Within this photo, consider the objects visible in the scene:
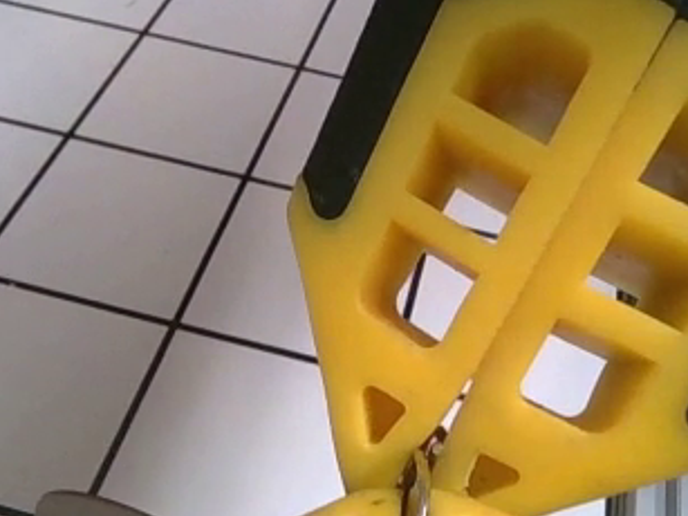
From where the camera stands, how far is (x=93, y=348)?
39.4 centimetres

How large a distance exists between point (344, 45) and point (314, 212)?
477 mm

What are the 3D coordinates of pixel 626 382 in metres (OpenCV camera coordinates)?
(0.029, 0.013, 0.091)

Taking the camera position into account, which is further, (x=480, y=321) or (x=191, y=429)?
(x=191, y=429)

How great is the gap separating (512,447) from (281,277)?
13.37 inches

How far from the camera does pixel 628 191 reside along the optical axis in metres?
0.083

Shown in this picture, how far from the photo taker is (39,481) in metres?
0.353

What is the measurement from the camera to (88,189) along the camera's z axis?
1.495ft

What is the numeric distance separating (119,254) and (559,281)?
1.202ft

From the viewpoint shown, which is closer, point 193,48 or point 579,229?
point 579,229

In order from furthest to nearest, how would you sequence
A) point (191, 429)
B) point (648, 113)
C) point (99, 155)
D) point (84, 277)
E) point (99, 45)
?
point (99, 45), point (99, 155), point (84, 277), point (191, 429), point (648, 113)

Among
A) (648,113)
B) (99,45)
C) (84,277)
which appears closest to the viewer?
(648,113)

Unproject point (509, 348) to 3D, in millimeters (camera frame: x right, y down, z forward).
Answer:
(17, 9, 89)

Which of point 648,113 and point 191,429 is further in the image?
point 191,429

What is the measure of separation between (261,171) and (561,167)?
39.6cm

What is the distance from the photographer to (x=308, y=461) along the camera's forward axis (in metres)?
0.366

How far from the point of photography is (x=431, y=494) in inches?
3.48

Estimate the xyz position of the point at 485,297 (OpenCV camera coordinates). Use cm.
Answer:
(1.4, 0.4, 8.8)

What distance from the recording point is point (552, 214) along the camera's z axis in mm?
84

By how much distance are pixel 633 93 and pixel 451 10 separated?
0.75 inches

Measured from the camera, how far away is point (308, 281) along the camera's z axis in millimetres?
94

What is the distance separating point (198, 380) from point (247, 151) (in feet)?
0.479

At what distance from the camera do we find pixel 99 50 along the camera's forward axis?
529 millimetres
